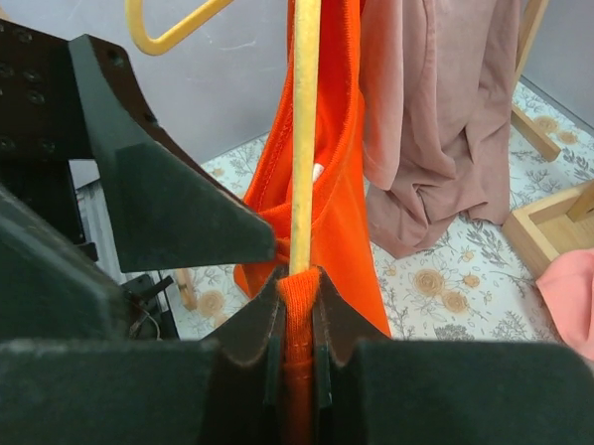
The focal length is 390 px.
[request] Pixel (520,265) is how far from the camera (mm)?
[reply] Close to 517 millimetres.
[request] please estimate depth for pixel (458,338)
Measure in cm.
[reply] I'd estimate 48.1 centimetres.
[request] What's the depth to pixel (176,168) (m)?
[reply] It's about 0.149 metres away.
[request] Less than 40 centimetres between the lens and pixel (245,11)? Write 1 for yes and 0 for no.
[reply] 0
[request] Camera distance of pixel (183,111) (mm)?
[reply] Its depth is about 671 millimetres.
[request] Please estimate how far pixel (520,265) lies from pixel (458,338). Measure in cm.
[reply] Just about 13.7 centimetres.
